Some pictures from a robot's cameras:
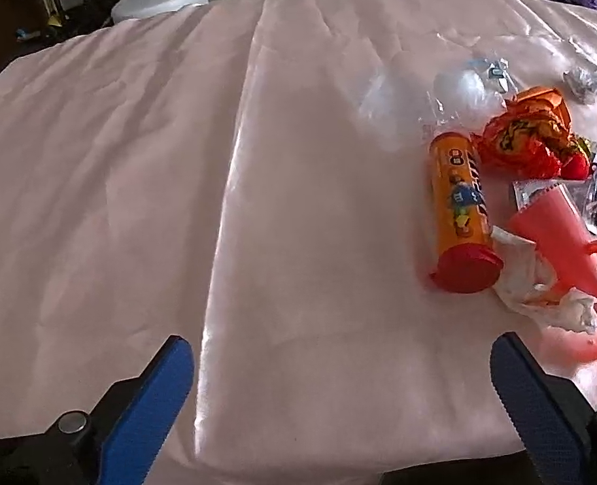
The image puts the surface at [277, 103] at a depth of 29.4 centimetres.
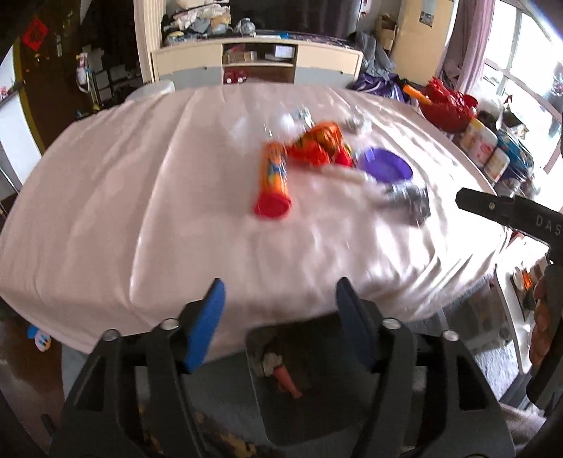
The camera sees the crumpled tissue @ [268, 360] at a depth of 40.5 centimetres.
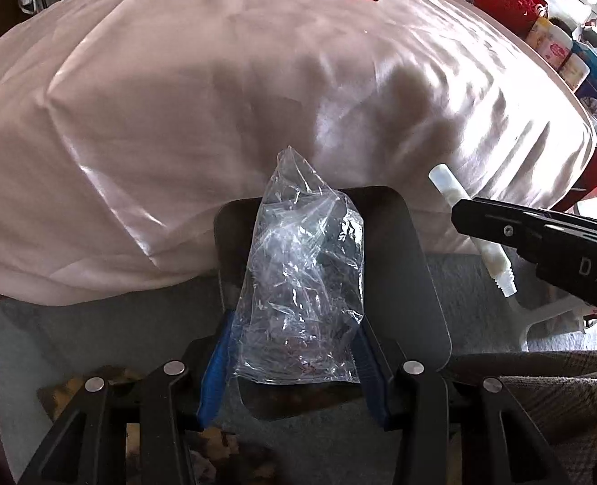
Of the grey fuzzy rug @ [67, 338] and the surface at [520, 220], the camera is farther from the grey fuzzy rug @ [67, 338].
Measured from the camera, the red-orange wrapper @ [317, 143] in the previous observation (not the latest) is 21.6 centimetres away.
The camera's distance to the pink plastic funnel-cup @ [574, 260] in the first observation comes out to 15.1 centimetres.
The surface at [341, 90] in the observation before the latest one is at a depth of 49.0 centimetres.
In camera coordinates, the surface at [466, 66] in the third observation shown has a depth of 14.6 centimetres.
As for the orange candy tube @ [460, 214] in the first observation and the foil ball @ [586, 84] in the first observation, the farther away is the foil ball.
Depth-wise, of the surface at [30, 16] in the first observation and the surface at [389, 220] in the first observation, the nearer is the surface at [389, 220] in the first observation.
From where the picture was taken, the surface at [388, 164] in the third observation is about 22.5 centimetres away.
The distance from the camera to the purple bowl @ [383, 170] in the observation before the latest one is 27.3 centimetres.
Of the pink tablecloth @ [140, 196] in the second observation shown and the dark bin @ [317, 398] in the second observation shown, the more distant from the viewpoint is the dark bin.
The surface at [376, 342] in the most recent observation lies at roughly 8.9 centimetres from the camera.
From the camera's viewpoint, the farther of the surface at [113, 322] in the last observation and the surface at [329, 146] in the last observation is the surface at [113, 322] in the last observation.
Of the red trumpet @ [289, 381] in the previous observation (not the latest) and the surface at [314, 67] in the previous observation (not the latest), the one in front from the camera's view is the red trumpet @ [289, 381] in the previous observation (not the latest).
